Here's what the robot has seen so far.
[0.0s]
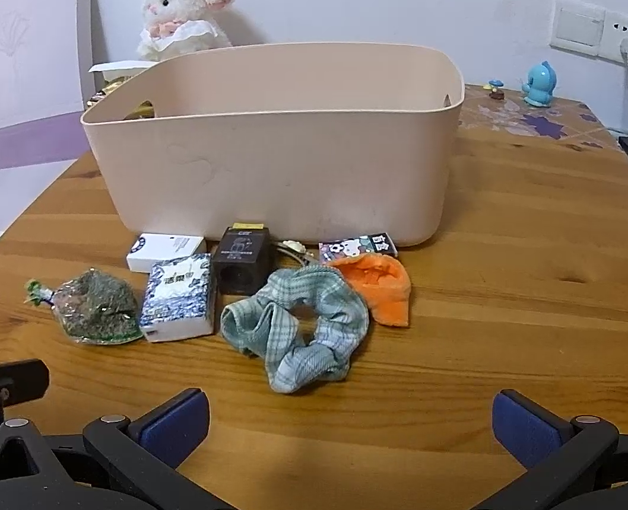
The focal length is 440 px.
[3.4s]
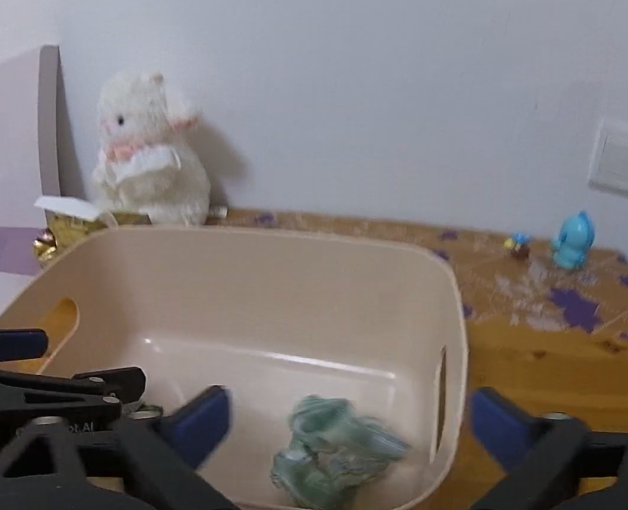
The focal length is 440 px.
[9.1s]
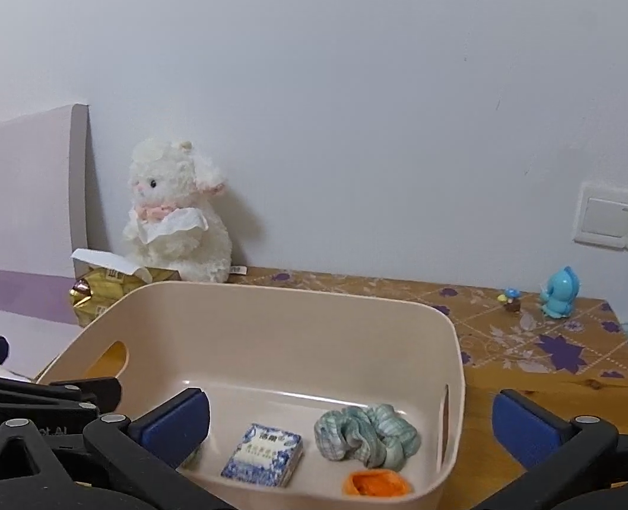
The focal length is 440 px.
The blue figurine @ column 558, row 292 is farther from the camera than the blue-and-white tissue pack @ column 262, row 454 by 188 millimeters.
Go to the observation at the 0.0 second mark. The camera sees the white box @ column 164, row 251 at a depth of 333 millimeters.
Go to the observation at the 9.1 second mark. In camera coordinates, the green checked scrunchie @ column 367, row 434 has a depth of 310 millimeters.
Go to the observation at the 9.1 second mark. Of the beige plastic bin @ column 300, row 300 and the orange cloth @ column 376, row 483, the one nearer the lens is the orange cloth.
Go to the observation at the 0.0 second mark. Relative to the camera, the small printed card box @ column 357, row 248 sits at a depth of 303 millimeters.
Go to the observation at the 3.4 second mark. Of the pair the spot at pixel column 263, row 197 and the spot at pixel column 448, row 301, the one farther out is the spot at pixel column 263, row 197.
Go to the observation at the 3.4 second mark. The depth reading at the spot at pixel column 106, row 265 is 351 millimeters.
